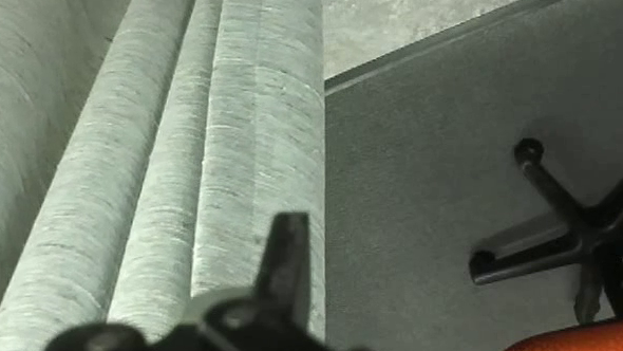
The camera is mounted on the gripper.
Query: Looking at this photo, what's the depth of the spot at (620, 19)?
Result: approx. 1.51 m
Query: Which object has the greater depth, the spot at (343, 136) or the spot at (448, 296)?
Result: the spot at (448, 296)
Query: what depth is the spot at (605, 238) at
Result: approx. 1.69 m
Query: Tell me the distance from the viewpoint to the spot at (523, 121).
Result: approx. 1.65 m
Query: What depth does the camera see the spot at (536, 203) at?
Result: approx. 1.78 m
